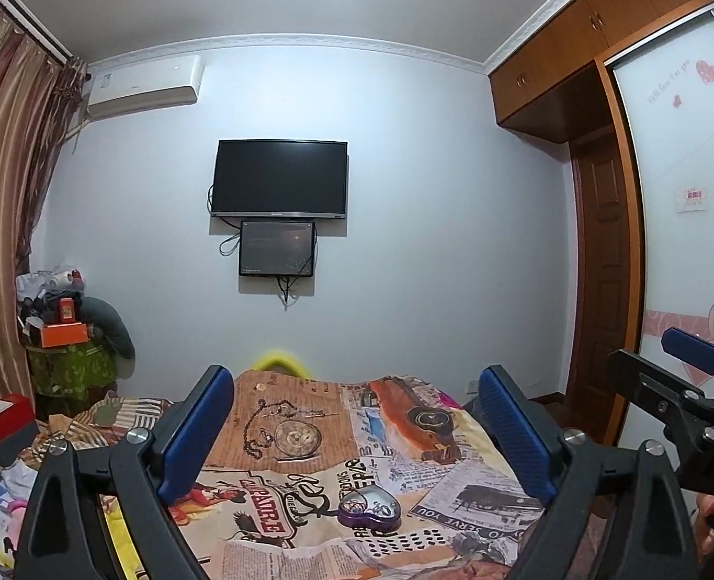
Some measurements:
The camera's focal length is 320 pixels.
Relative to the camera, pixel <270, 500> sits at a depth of 467 mm.
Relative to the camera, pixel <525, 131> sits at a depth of 1909 mm.
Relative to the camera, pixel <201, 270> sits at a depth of 1624 mm.
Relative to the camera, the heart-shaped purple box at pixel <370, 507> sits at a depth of 448 mm.
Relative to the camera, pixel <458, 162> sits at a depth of 1857 mm.
